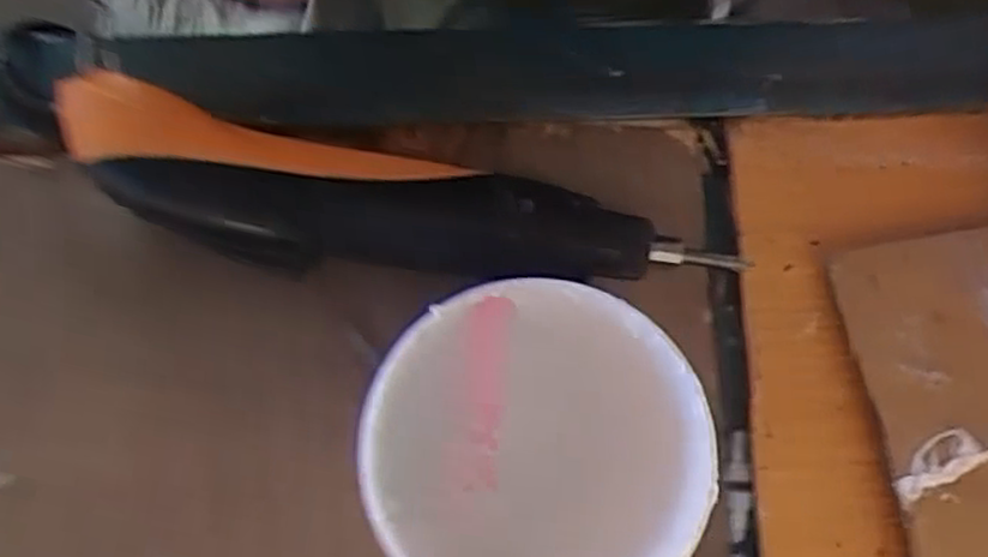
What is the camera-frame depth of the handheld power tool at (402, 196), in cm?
32.5
